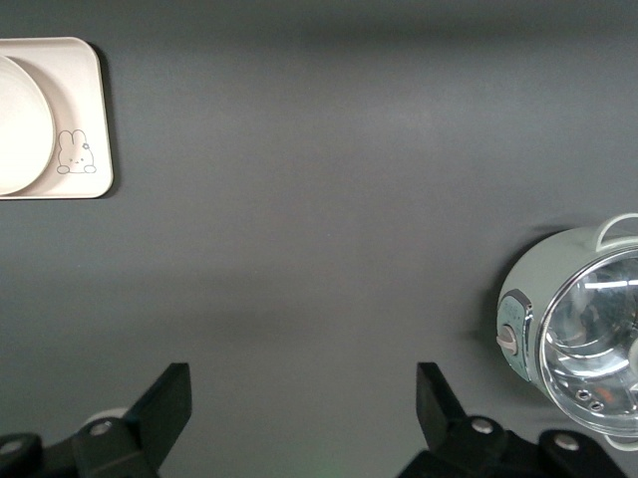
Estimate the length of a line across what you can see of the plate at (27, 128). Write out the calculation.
True span ≈ 15.8 cm
Opposite edges: (27, 75), (27, 185)
Span in the image = 185 − 75 = 110 px
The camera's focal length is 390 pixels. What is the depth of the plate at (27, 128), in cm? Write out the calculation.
Distance = focal length × true span / span in the image = 390 × 15.8 / 110 = 56.0 cm
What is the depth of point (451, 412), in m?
0.114
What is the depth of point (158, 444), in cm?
12.4
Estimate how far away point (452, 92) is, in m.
0.534
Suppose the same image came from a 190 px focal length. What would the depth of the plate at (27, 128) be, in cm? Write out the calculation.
Distance = focal length × true span / span in the image = 190 × 15.8 / 110 = 27.3 cm
